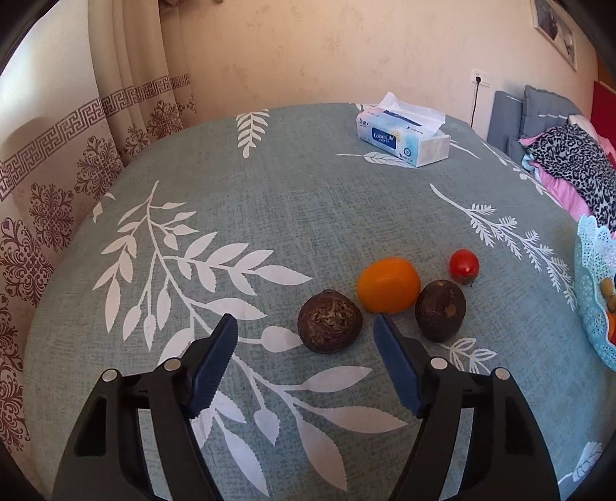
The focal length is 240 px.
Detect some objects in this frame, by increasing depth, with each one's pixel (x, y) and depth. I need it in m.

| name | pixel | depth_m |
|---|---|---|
| dark brown round fruit | [440, 308] | 0.125 |
| dark brown round fruit | [329, 321] | 0.130 |
| orange fruit | [389, 285] | 0.134 |
| red cherry tomato | [464, 265] | 0.153 |
| tissue pack | [405, 138] | 0.266 |

